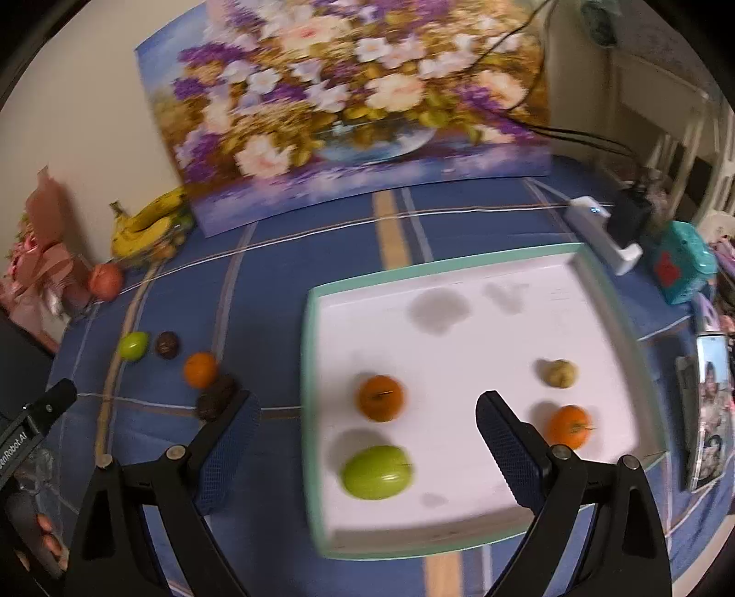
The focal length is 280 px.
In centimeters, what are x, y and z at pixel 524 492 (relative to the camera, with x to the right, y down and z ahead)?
(4.7, 5.3, 6.2)

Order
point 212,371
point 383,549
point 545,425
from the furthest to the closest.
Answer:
point 212,371 > point 545,425 > point 383,549

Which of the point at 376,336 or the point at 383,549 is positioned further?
the point at 376,336

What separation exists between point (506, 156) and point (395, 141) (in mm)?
172

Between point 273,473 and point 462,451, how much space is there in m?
0.155

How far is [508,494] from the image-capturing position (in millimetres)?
158

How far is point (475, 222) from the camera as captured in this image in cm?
31.3

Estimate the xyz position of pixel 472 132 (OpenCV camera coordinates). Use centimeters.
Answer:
(15.0, -25.8, 31.7)

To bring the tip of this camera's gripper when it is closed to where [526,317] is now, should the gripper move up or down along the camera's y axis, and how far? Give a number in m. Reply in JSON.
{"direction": "up", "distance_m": 0.034}

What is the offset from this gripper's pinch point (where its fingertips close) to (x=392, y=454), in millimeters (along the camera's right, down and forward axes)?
(16, 54, 38)

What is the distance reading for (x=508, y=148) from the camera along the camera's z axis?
32.7cm

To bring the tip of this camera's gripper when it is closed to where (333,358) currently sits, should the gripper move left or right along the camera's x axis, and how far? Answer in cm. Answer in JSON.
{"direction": "left", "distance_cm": 3.0}

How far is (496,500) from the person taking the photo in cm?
15.8

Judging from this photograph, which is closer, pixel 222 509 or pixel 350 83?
pixel 222 509

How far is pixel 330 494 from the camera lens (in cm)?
18.4

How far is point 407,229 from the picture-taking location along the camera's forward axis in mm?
321

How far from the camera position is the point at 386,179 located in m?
0.372

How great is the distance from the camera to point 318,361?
244 millimetres

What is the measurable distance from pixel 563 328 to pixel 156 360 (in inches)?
18.39

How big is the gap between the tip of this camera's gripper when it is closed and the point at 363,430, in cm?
9.6

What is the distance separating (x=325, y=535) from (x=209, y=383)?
0.596 ft

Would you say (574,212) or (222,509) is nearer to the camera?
(222,509)

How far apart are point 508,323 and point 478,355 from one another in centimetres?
4.3

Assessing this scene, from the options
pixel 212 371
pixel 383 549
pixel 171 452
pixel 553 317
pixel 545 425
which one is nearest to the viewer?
pixel 171 452

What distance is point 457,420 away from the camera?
199 millimetres

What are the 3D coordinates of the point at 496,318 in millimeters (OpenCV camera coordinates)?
(119, 3, 238)

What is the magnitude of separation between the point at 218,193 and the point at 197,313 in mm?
195
